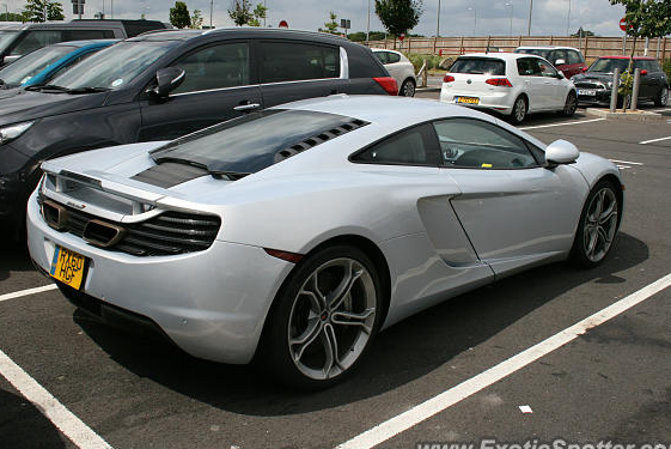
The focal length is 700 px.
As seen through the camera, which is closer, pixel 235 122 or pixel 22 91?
pixel 235 122

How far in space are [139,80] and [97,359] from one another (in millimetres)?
2774

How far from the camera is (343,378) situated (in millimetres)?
3464

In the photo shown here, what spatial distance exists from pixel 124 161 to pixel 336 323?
1.46 m

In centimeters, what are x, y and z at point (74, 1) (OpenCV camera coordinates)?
(-665, -567, 1786)

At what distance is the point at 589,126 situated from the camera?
1601 centimetres

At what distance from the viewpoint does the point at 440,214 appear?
3828 mm

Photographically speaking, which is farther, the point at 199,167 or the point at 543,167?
the point at 543,167

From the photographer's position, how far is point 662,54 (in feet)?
135

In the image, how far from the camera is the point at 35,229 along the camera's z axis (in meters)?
3.61

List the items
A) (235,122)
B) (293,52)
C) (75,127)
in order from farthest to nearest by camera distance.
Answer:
(293,52) > (75,127) > (235,122)

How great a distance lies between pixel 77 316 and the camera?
4207mm

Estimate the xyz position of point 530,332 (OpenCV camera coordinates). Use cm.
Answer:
(115, 63, 417)

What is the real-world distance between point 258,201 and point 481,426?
1.38 m

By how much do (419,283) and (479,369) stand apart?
0.54m

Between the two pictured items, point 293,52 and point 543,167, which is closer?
point 543,167

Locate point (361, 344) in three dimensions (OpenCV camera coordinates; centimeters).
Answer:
(13, 60, 352)

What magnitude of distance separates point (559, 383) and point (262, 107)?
3.82m

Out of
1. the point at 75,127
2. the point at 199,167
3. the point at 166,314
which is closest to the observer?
the point at 166,314

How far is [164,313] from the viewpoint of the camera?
293 centimetres

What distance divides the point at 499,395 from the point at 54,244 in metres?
2.27

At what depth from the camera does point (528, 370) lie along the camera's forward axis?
12.0 feet

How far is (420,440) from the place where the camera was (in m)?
2.99
